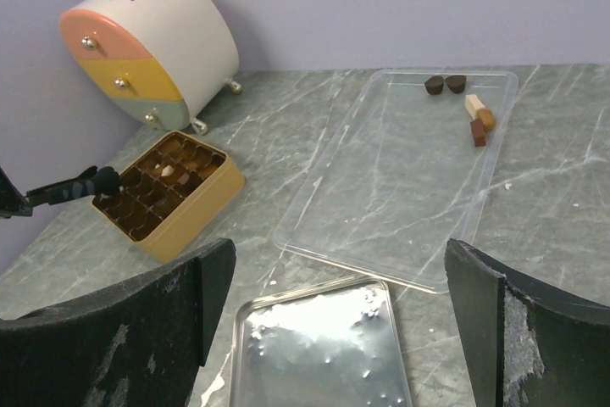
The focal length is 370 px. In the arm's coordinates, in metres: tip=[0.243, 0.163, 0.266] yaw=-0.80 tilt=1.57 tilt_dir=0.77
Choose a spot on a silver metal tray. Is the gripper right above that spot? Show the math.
Silver metal tray: pixel (318, 352)
Spot straight below the gripper: (426, 396)
Error right in the image ~ -0.108 m
Error up in the image ~ 0.048 m
Image right, in the arm's axes = (cos(yaw), sin(yaw)) = (cos(-0.80), sin(-0.80)) = (0.697, -0.717)
Image up, in the arm's axes = (-sin(yaw), cos(yaw)) = (0.717, 0.697)
Move = error right * image right + error up * image up = -0.108 * (0.697, -0.717) + 0.048 * (0.717, 0.697) = (-0.041, 0.111) m
Target = tip + move = (0.243, 0.163) + (-0.041, 0.111) = (0.202, 0.274) m
Distance to move = sqrt((-0.041)**2 + 0.111**2) = 0.118 m
Lined up (within 0.02 m)? 0.118 >= 0.02, so no
